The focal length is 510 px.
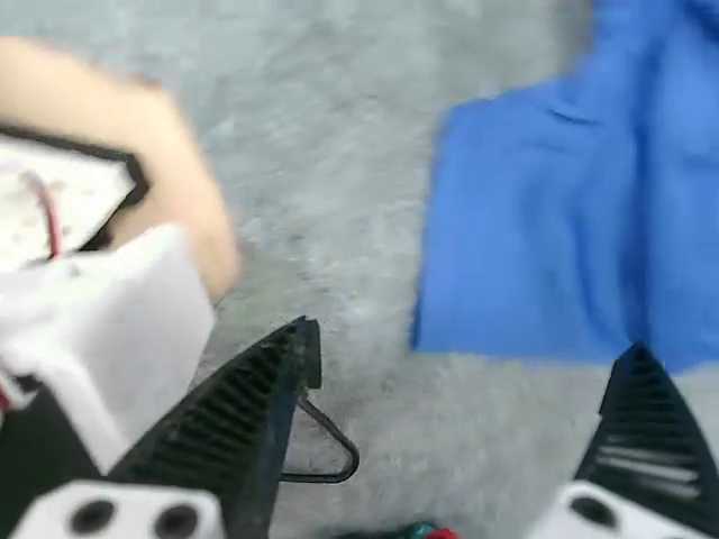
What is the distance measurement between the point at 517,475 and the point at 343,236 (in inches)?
5.93

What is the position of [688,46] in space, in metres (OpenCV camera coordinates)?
(0.107, -0.069, 0.162)

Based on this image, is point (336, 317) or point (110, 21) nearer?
point (110, 21)

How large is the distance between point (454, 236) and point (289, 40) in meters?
0.089

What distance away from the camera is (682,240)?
191 mm

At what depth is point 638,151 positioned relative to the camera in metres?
0.179

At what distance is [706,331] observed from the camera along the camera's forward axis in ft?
0.685

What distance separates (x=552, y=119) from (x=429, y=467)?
0.166 m

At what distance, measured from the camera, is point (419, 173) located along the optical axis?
182 mm

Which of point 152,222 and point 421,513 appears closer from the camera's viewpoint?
point 152,222

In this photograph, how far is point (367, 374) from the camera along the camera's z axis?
0.221 m

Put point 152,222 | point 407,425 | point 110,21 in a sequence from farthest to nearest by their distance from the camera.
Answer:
point 407,425 > point 152,222 > point 110,21

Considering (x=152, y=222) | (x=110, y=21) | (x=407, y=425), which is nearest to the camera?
(x=110, y=21)

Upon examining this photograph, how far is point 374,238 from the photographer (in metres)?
0.193

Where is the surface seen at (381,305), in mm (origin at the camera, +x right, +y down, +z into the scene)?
(11, 17, 206)

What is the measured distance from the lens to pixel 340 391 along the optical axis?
0.737 ft

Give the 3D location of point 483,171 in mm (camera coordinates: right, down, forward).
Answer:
(47, -33, 182)

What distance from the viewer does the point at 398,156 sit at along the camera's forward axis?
180 mm

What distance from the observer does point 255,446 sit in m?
0.090

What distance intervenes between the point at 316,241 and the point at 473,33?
0.089 meters

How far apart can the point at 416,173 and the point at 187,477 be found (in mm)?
130

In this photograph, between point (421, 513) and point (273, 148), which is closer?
point (273, 148)

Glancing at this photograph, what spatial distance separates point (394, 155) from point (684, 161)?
3.96 inches
